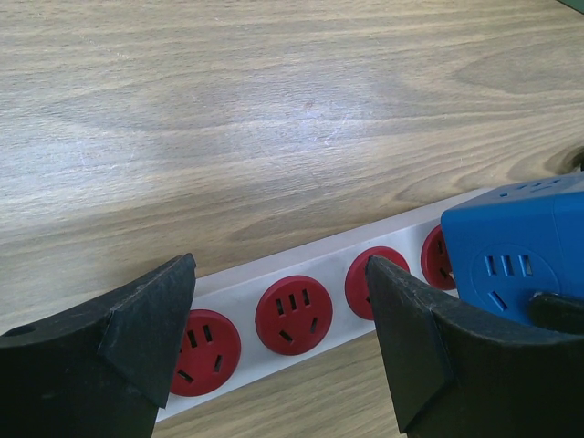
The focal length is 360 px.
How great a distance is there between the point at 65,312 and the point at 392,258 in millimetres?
136

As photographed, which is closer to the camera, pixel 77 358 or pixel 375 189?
pixel 77 358

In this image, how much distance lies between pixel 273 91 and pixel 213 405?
16.2 centimetres

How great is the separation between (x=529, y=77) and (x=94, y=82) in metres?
0.260

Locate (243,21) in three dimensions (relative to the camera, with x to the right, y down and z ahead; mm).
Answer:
(-25, -97, 170)

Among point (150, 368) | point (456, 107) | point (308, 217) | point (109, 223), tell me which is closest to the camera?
point (150, 368)

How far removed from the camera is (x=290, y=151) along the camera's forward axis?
0.184 metres

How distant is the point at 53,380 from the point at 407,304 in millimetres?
83

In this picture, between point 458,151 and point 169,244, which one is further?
point 458,151

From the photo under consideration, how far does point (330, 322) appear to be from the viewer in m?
0.168

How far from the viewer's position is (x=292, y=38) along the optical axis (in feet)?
0.586

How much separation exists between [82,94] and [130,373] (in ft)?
0.393

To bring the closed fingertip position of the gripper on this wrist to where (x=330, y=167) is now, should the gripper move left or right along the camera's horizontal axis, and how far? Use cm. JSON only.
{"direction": "right", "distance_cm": 2.5}

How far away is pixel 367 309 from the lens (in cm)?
17.2

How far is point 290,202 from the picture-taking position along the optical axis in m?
0.186

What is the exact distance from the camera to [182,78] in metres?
0.163

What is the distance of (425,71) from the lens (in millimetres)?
208

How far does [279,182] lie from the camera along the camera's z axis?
7.20 inches

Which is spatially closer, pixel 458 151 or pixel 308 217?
pixel 308 217

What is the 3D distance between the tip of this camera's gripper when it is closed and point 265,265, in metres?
0.020

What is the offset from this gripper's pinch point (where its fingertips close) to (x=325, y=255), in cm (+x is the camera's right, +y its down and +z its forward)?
(2.0, -0.2, 1.6)

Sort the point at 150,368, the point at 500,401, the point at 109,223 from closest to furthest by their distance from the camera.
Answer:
the point at 500,401, the point at 150,368, the point at 109,223

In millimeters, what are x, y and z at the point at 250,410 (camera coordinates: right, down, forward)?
(-23, 99, 188)

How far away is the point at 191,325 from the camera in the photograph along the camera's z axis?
14.4cm

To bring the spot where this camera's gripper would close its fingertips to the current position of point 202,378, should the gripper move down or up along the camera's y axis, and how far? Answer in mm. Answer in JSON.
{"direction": "down", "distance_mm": 47}

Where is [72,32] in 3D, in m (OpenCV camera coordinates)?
(-0.092, -0.079, 0.146)

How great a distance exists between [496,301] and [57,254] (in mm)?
181
